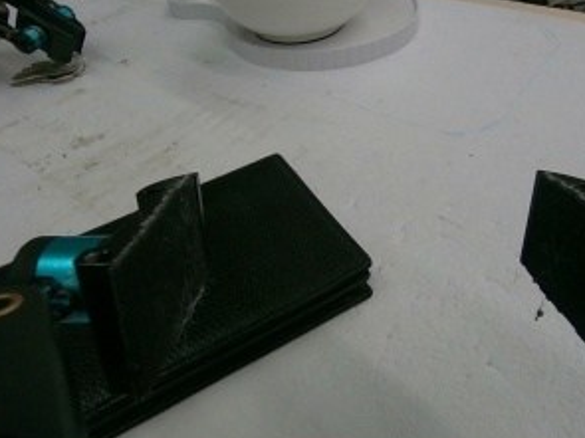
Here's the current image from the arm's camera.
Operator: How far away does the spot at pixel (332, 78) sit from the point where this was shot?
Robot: About 314 mm.
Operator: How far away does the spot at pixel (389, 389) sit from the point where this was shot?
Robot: About 151 mm.
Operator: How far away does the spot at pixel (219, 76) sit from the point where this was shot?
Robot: About 338 mm.
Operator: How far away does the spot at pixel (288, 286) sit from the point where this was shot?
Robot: About 168 mm.
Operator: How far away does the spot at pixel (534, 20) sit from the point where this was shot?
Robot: About 344 mm.
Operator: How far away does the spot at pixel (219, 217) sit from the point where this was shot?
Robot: About 200 mm.
